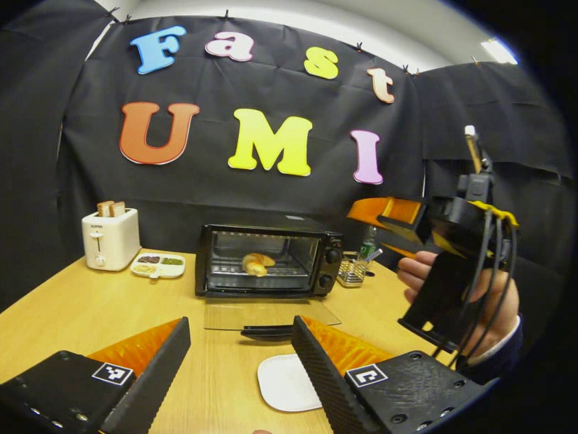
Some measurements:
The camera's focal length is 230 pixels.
In camera coordinates, the point at 86,346 has a depth of 17.7 cm.
From the camera's viewpoint, the farther of the point at 289,72 and the point at 201,88 is the point at 289,72.
Seen from the camera, the point at 171,236 lies at a depth of 74.5 cm.
From where the picture was taken, the point at 165,98 is about 66.7 cm away.
